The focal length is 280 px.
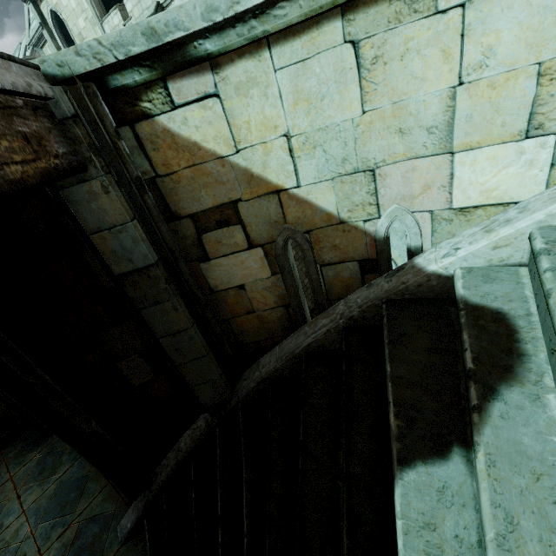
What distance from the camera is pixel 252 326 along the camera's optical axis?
3.19 m

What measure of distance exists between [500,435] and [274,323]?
7.57ft

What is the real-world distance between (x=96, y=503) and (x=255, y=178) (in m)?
4.93

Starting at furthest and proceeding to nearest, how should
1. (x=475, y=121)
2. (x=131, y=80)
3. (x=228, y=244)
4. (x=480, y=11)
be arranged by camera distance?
1. (x=228, y=244)
2. (x=131, y=80)
3. (x=475, y=121)
4. (x=480, y=11)

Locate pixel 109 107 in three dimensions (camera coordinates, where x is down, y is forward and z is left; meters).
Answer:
(-1.28, 2.09, 1.27)

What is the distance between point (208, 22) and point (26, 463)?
6.97 metres

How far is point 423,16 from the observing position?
1.63m

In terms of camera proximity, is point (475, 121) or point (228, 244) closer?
point (475, 121)

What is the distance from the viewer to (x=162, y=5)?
13938mm

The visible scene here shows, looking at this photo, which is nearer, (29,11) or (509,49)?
(509,49)

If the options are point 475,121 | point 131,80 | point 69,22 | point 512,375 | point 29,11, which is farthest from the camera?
point 29,11

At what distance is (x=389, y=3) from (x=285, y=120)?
88cm

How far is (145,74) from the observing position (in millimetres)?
1962

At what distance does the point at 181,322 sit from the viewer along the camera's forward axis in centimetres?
259

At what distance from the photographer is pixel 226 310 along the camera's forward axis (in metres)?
3.07

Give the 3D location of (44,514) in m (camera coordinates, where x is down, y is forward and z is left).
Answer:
(3.40, 4.00, 3.35)

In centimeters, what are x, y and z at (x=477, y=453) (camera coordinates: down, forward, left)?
(66, 104, -75)

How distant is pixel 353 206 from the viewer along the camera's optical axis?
2.37 meters

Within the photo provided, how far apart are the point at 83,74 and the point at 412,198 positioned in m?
2.52

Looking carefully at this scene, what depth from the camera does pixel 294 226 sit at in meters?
2.57

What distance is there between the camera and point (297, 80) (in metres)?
1.97

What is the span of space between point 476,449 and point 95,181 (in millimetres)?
2579

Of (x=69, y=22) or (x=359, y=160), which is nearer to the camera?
(x=359, y=160)
